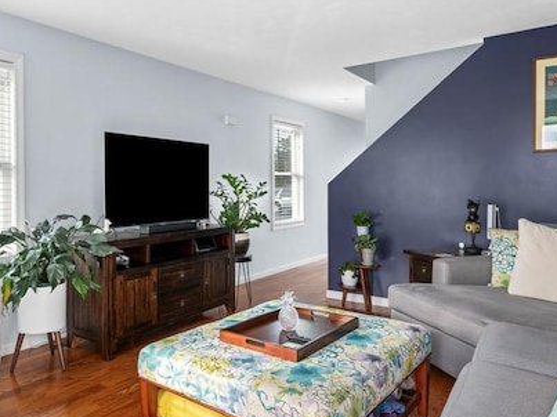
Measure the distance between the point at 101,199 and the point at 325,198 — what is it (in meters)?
4.27

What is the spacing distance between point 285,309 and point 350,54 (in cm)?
275

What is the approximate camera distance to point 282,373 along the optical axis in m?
1.71

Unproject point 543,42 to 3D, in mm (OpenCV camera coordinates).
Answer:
(2029, -1283, 3568)

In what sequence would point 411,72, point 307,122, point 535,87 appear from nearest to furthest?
point 535,87
point 411,72
point 307,122

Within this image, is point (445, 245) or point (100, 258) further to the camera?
point (445, 245)

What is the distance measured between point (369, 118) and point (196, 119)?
187 centimetres

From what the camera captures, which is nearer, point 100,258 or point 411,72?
point 100,258

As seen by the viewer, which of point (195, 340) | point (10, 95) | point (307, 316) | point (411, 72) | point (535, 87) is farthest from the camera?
point (411, 72)

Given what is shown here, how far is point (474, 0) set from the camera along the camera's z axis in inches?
118

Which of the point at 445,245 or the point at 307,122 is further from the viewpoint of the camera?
the point at 307,122

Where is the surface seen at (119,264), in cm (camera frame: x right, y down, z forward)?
(-115, 40, 322)

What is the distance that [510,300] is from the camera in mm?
2745

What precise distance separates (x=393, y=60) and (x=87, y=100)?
3028mm

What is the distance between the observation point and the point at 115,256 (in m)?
3.12

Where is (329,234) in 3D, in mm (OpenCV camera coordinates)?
(535, 269, 4899)

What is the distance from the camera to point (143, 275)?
11.0 feet

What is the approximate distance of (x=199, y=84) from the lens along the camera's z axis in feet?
15.5

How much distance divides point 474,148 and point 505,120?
315 mm

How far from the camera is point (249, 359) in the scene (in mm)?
1833

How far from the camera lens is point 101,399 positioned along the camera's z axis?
2517mm

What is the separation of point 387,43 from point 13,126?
2.98 m

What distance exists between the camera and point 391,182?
4456mm
